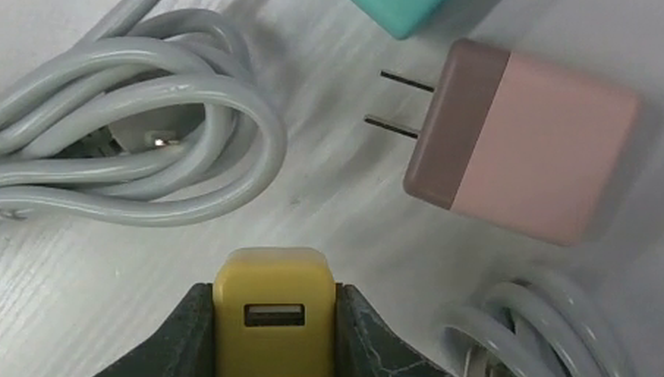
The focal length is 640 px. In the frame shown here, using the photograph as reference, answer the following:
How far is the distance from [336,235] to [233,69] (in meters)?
0.065

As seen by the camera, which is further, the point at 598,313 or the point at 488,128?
the point at 598,313

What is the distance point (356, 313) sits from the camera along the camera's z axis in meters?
0.119

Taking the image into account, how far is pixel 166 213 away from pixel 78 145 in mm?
40

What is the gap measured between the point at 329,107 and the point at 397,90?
0.83 inches

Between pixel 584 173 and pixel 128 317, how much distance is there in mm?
163

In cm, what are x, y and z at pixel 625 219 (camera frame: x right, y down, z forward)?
(7.9, 0.9, 17.8)

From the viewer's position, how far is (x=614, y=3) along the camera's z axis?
16.7 cm

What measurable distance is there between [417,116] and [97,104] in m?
0.089

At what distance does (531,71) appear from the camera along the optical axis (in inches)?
6.01

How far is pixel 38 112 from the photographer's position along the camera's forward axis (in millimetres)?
173

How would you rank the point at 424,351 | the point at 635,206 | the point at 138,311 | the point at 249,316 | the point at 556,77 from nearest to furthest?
1. the point at 249,316
2. the point at 556,77
3. the point at 635,206
4. the point at 424,351
5. the point at 138,311

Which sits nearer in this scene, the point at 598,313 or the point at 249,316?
the point at 249,316

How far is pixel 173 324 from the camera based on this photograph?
0.111 metres

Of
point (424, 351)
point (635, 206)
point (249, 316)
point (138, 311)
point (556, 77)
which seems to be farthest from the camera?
point (138, 311)

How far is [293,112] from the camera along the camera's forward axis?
0.639 ft

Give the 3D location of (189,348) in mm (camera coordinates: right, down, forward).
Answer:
(-23, 26, 99)

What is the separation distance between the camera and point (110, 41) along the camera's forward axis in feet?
0.527

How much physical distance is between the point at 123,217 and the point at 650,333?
0.152 m

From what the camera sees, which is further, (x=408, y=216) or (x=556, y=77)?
(x=408, y=216)

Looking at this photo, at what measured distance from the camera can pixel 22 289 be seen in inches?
9.42

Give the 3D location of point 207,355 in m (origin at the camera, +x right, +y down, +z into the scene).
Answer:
(-0.023, 0.031, 0.114)

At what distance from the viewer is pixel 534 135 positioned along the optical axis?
0.508ft
